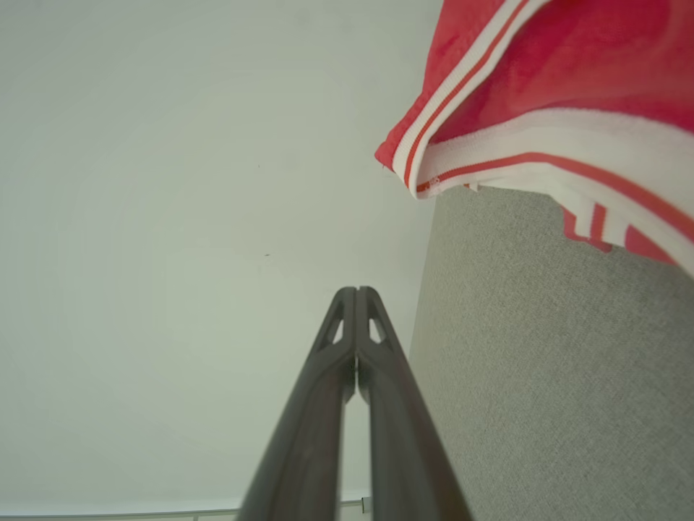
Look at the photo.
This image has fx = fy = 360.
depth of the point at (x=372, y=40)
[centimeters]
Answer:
45.9 cm
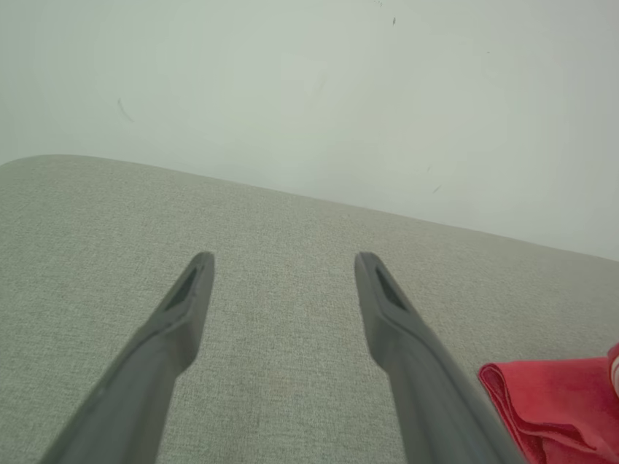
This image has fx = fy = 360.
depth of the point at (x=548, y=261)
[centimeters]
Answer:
51.4 cm
